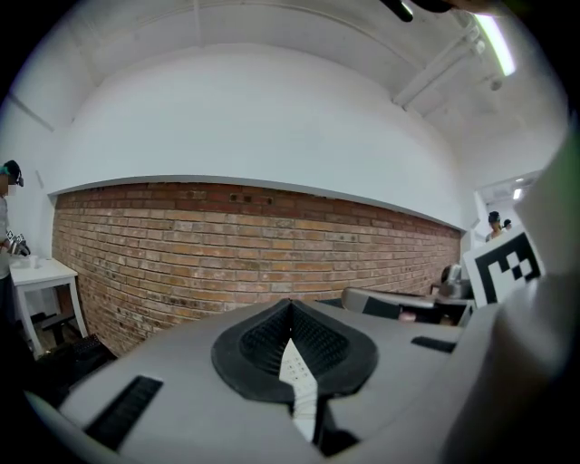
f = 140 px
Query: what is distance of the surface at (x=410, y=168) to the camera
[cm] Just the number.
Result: 87.0
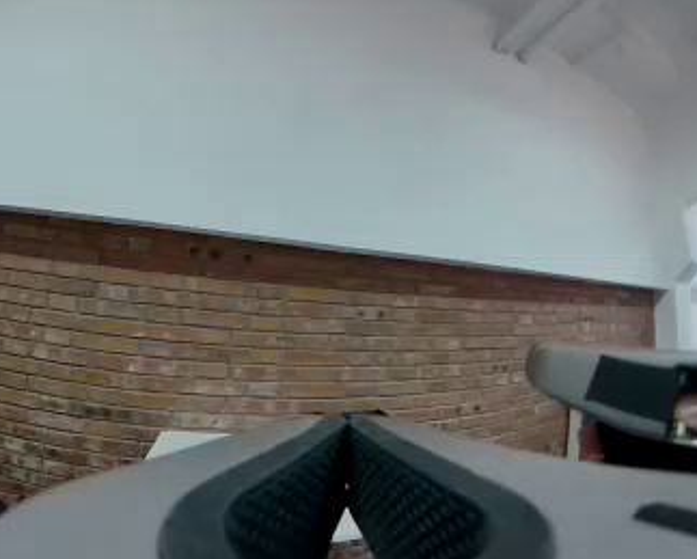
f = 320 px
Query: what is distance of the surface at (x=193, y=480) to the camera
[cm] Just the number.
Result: 6.5
